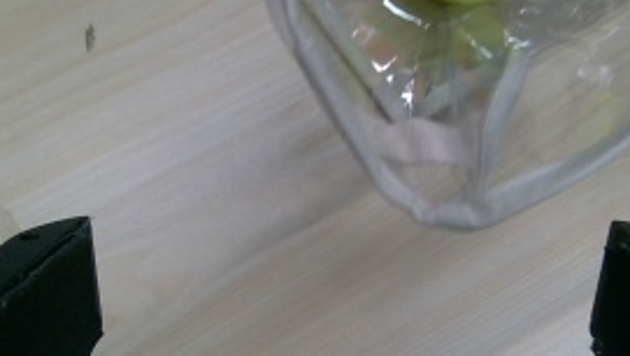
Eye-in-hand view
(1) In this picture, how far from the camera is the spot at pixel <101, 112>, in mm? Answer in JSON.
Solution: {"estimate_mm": 268}
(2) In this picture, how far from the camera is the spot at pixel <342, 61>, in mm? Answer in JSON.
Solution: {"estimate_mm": 275}
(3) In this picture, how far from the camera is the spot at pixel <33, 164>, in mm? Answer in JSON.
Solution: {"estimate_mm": 260}
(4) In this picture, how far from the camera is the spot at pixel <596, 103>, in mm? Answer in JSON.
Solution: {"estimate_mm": 271}
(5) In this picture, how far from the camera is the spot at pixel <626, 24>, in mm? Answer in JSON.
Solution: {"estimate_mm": 283}
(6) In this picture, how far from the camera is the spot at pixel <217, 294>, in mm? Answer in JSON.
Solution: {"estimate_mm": 243}
